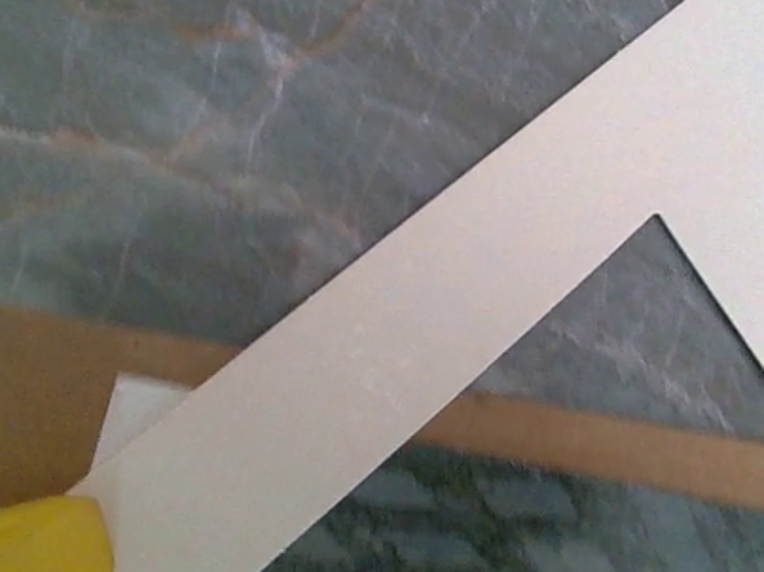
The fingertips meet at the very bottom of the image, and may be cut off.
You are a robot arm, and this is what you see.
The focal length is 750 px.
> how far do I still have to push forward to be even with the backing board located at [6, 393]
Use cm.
0.7 cm
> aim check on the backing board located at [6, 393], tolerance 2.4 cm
no
